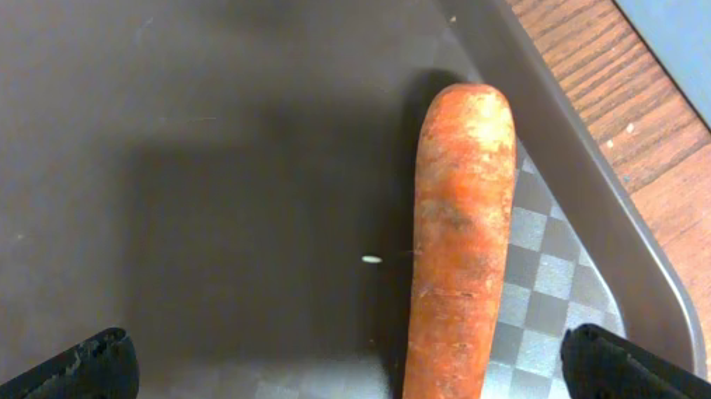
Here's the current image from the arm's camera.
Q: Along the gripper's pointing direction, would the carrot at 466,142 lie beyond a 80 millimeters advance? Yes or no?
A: no
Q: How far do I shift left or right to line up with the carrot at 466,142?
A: right: 33 millimeters
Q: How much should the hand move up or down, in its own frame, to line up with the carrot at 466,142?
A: up: 30 millimeters
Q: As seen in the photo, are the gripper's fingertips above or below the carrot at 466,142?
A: below
